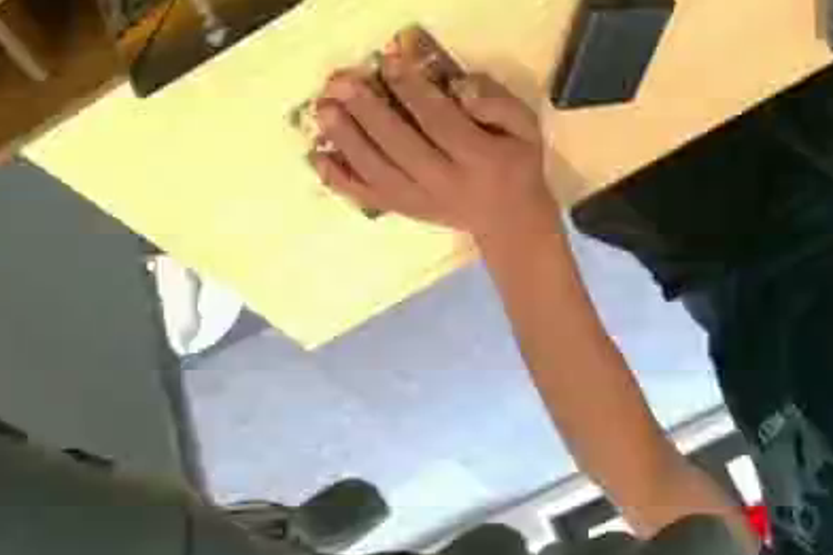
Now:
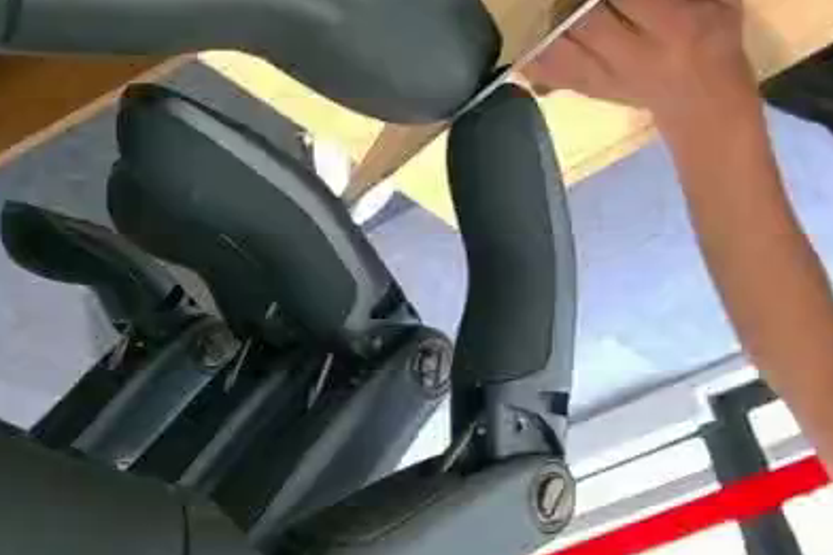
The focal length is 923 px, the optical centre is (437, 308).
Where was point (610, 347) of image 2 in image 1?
[452, 468]
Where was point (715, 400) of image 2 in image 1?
[557, 521]
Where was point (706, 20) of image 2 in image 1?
[511, 153]
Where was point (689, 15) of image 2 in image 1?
[496, 149]
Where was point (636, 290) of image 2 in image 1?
[474, 412]
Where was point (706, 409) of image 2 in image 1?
[549, 529]
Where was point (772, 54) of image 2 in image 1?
[572, 184]
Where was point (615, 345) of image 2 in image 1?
[456, 466]
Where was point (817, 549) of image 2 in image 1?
out of view
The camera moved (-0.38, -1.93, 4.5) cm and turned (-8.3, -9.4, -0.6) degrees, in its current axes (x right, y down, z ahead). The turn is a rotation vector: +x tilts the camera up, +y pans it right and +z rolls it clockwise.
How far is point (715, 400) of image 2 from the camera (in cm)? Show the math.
Match in image 1: (557, 521)
Lens distortion: small
Without the rotation = (557, 521) rotated by (8.3, 9.4, 0.6) degrees = (710, 391)
Shift in y = 391 − 400 = -9 px, too small to triangulate
Depth ≈ 360.9 cm
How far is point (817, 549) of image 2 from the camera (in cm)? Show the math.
Match in image 1: out of view, so can't triangulate
Depth ≈ 296.5 cm
